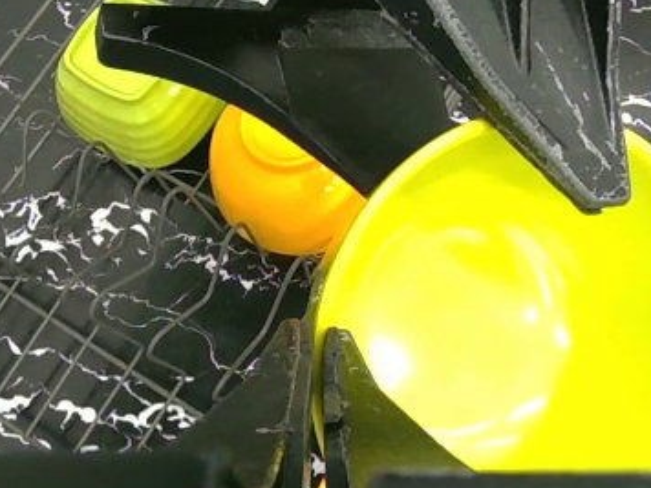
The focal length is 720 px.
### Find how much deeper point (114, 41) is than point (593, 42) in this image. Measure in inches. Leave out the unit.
1.4

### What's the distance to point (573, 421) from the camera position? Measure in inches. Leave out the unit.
8.1

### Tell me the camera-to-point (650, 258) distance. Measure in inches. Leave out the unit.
7.7

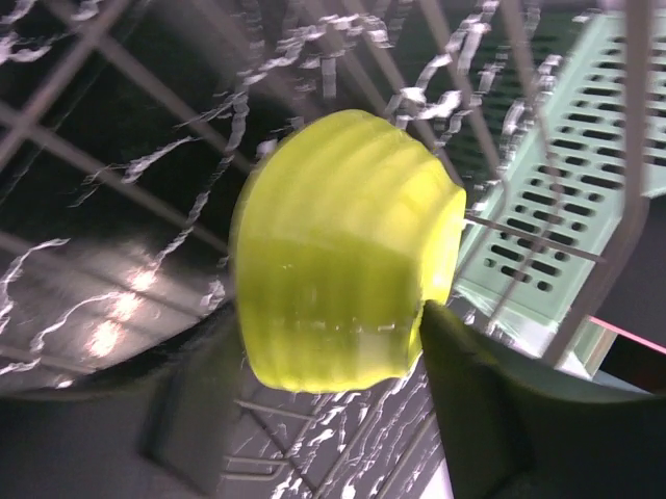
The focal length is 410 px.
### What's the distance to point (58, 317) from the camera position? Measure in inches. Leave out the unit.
5.9

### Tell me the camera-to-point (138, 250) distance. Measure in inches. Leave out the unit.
6.3

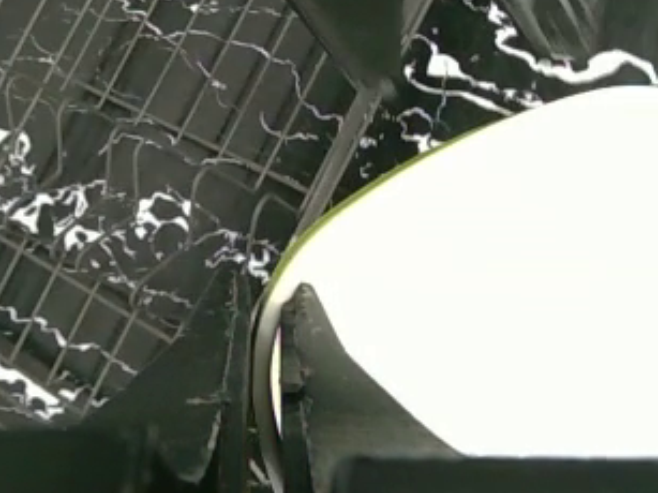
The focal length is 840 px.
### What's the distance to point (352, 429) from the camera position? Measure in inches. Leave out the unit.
3.2

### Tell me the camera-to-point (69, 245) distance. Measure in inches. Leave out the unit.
20.5

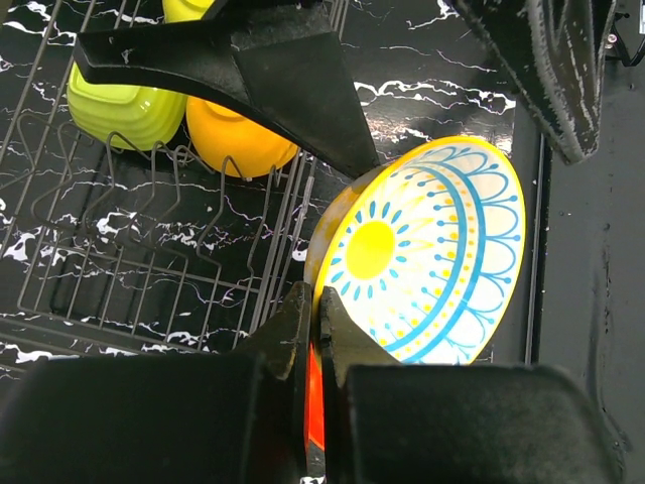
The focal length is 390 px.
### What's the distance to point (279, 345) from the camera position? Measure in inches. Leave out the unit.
3.5

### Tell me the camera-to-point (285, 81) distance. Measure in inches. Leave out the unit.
6.1

